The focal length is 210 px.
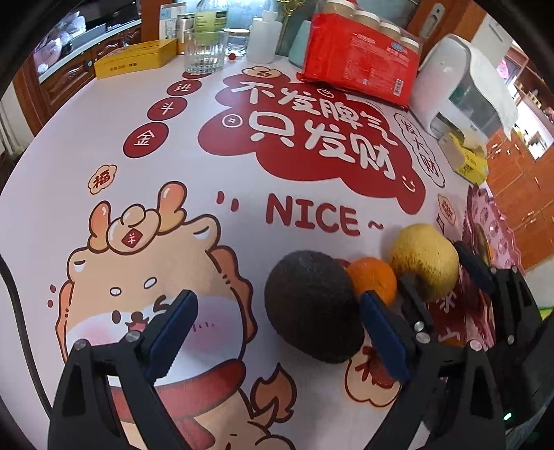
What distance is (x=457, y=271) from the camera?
131mm

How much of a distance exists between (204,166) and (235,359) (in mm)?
170

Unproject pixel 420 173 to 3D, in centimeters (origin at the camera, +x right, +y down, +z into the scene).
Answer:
(23.8, -10.0, 28.0)

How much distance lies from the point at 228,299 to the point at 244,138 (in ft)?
0.56

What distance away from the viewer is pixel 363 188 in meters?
0.23

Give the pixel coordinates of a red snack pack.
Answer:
(360, 59)

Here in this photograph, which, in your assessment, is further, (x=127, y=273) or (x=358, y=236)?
(x=358, y=236)

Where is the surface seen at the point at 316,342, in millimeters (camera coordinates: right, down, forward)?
(24, 62, 111)

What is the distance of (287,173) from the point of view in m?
0.21

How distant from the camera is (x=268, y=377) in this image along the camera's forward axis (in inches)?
4.96

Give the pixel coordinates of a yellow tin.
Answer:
[133,59]

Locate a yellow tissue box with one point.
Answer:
(467, 162)

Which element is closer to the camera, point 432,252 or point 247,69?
point 432,252

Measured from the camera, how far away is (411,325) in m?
0.12

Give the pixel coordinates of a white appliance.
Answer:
(457,86)

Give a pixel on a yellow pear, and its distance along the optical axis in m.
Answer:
(424,261), 0.138 m

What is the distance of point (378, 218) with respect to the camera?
0.21 meters

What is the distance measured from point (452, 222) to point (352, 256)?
22.5cm

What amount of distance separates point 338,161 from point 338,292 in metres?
0.18

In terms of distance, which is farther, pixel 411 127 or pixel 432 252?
pixel 411 127

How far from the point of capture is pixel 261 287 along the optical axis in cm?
15.4

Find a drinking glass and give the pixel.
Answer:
(204, 48)

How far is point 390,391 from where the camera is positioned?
133 millimetres
